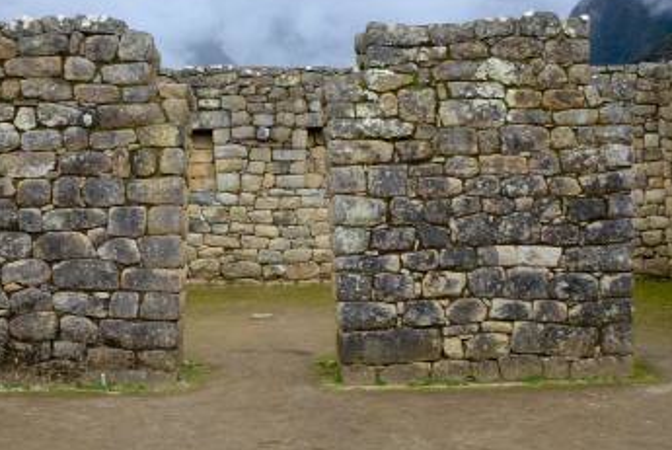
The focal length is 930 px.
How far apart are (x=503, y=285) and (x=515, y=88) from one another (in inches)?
84.9

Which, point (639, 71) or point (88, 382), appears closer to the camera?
point (88, 382)

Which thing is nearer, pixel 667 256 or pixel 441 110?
pixel 441 110

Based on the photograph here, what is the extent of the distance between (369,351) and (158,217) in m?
2.70

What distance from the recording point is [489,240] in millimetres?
10284

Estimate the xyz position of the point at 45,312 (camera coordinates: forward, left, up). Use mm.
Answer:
(10014, 3167, -953)

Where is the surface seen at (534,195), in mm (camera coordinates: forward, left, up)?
(10285, -2142, 327)

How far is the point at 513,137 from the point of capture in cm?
1029

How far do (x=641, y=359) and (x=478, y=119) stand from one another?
3.74m

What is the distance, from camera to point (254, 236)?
19868 mm

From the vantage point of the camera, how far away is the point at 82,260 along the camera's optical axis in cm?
998

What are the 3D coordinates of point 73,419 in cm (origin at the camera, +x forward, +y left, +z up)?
(869, 247, -182)

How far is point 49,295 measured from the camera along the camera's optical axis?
10007 mm

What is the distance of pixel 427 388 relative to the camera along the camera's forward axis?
396 inches

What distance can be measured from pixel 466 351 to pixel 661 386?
6.65ft

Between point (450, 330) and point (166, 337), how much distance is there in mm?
3084

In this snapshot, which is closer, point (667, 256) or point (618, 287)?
point (618, 287)

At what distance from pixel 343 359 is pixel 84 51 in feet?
14.5

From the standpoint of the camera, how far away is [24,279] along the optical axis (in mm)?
10003

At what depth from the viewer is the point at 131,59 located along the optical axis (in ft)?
32.9

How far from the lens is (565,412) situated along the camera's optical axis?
9.06m
